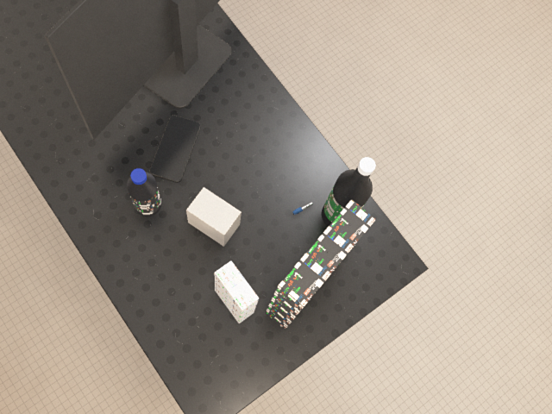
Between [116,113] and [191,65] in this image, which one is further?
[191,65]

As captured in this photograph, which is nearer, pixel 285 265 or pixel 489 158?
pixel 285 265

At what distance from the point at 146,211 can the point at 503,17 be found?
2.009 meters

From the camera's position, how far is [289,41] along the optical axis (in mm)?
2504

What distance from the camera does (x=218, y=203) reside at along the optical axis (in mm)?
1295

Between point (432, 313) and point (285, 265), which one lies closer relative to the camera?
point (285, 265)

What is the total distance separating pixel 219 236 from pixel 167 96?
1.273ft

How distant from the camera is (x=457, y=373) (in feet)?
6.994

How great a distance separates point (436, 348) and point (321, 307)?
3.223 ft

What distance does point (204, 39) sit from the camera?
151.8 centimetres

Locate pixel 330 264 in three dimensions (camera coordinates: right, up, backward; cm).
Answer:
(9.5, -9.9, -104.8)

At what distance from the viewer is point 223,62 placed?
4.934 feet

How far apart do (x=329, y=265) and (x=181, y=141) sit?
55.3 cm

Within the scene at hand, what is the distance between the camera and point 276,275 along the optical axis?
4.435ft

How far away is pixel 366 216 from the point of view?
1082 millimetres

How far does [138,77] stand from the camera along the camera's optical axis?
1330mm

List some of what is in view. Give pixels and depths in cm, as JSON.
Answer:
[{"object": "bottle", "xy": [144, 192], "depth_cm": 124.3}, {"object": "box", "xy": [235, 291], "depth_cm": 114.7}]

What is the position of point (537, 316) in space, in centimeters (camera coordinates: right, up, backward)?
(96.1, -40.4, -222.3)
